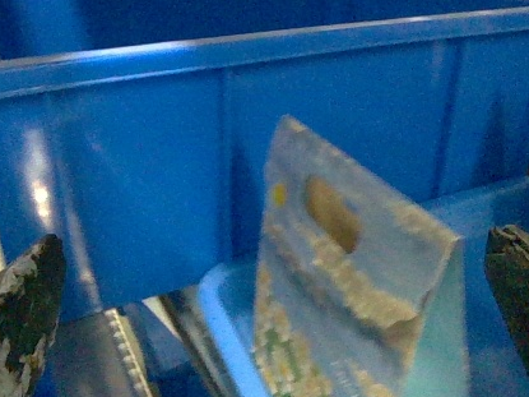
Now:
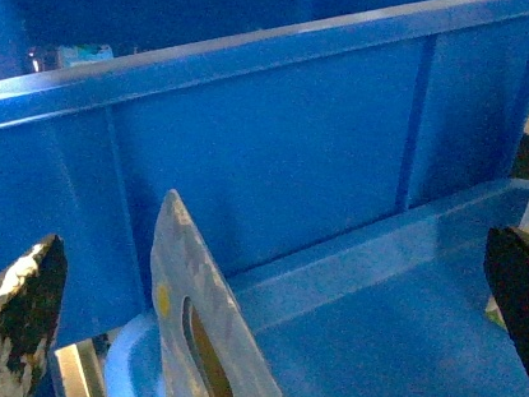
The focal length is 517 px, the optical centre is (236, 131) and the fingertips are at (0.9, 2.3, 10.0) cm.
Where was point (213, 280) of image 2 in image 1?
[332, 153]
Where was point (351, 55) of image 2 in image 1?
[401, 49]
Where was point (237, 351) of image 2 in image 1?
[362, 185]
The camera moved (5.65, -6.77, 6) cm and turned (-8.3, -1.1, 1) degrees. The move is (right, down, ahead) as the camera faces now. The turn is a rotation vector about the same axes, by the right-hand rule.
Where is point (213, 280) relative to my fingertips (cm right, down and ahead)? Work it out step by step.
Same point in image 1: (332, 153)
Lens distortion: small
Without the rotation = (332, 153) rotated by (8.3, 1.1, -1) degrees = (343, 76)
Shift in y = 76 - 280 = -204 px
Pixels from centre = 76 - 131 = -55 px
Depth = (focal length * move down - pixels from centre * move ahead) / shift = (517 * (-6.77) - (-55) * 6) / (-204) = (-3500.09 - (-330)) / (-204) = -3170.09 / (-204) = 15.5 cm
Right of the camera = (x - centre x) * depth / focal length = (213 - 236) * 15.5 / 517 = -0.7 cm
Down from the camera = (y - centre y) * depth / focal length = (280 - 131) * 15.5 / 517 = 4.5 cm
From the fingertips = (right, down, depth) - fingertips = (-0.7, 4.5, 15.5) - (0.9, 2.3, 10.0) = (-1.6, 2.2, 5.5) cm
Would closing now pinch that exact spot? no
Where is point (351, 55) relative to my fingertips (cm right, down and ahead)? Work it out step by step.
Same point in image 1: (401, 49)
Lens distortion: small
Without the rotation = (401, 49) rotated by (8.3, 1.1, -1) degrees = (416, -34)
Shift in y = -34 - 55 = -89 px
Pixels from centre = -34 - 131 = -165 px
Depth = (focal length * move down - pixels from centre * move ahead) / shift = (517 * (-6.77) - (-165) * 6) / (-89) = (-3500.09 - (-990)) / (-89) = -2510.09 / (-89) = 28.2 cm
Right of the camera = (x - centre x) * depth / focal length = (351 - 236) * 28.2 / 517 = 6.3 cm
Down from the camera = (y - centre y) * depth / focal length = (55 - 131) * 28.2 / 517 = -4.1 cm
From the fingertips = (right, down, depth) - fingertips = (6.3, -4.1, 28.2) - (0.9, 2.3, 10.0) = (5.4, -6.4, 18.2) cm
Would closing now pinch that exact spot? no
